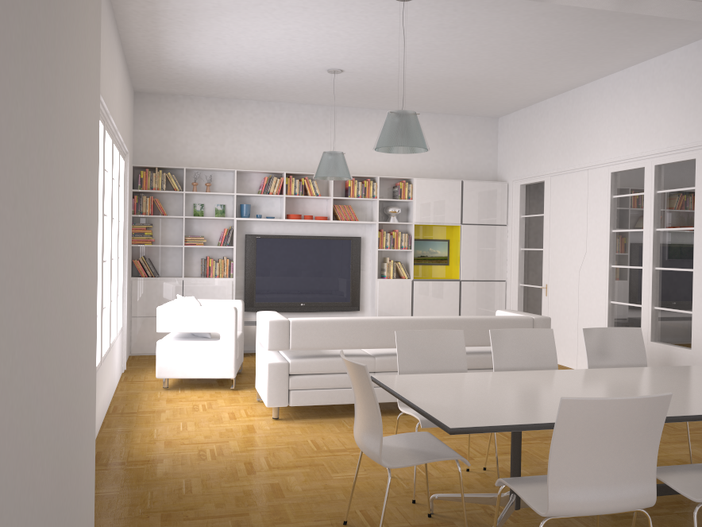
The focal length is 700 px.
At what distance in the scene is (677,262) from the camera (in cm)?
698

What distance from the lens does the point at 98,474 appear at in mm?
4475

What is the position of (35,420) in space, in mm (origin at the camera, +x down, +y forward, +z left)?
(425, 1934, 857)

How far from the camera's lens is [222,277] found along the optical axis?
958 cm

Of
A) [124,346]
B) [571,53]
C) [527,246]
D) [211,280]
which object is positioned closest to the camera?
[571,53]

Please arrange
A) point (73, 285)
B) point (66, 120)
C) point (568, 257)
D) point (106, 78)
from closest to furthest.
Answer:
point (66, 120) → point (73, 285) → point (106, 78) → point (568, 257)

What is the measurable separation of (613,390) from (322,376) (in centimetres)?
278

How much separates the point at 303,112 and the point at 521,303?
417 cm

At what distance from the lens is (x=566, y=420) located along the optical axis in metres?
2.58

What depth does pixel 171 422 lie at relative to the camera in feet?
19.1

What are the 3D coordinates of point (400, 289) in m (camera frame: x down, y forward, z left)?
(0.38, 10.11, -0.71)

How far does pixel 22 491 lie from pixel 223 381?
584 centimetres

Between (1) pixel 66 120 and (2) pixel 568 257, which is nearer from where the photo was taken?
(1) pixel 66 120

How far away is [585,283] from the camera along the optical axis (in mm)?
8485

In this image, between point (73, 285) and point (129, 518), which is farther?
point (129, 518)

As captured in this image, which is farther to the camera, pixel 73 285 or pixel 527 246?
pixel 527 246

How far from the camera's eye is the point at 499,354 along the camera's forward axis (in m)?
4.66

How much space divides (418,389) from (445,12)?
371cm

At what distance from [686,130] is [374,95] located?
4066 millimetres

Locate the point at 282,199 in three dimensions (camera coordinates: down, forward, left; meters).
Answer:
(-0.90, 9.84, 0.96)

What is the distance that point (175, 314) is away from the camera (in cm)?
702

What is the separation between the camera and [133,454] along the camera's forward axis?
16.2ft

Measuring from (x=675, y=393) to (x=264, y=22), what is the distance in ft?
15.5
